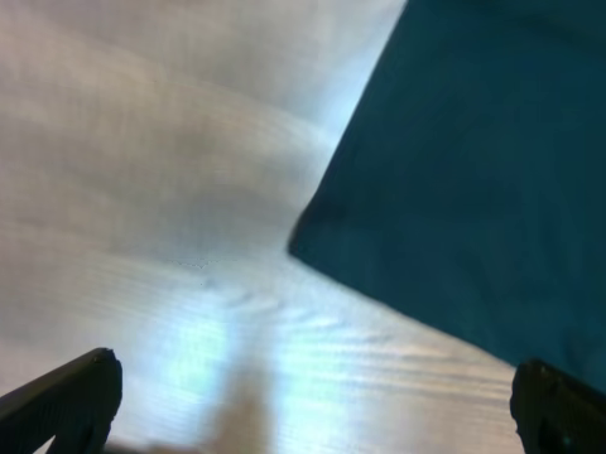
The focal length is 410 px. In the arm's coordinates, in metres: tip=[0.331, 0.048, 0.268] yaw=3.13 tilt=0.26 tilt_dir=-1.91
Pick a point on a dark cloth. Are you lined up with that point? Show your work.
Dark cloth: at (513, 213)
Spot straight below the gripper: (292, 200)
Offset right in the image ~ 0.206 m
Offset up in the image ~ -0.014 m
Image right, in the arm's axes = (cos(yaw), sin(yaw)) = (cos(3.13), sin(3.13)) = (-1.000, 0.012)
Image up, in the arm's axes = (-sin(yaw), cos(yaw)) = (-0.012, -1.000)
Move = offset right * image right + offset up * image up = 0.206 * (-1.000, 0.012) + (-0.014) * (-0.012, -1.000) = (-0.206, 0.016) m
Goal = tip + move = (0.331, 0.048) + (-0.206, 0.016) = (0.125, 0.064) m
Length of the move = sqrt((-0.206)**2 + 0.016**2) = 0.207 m
Lined up (within 0.02 m)? 0.207 >= 0.02, so no
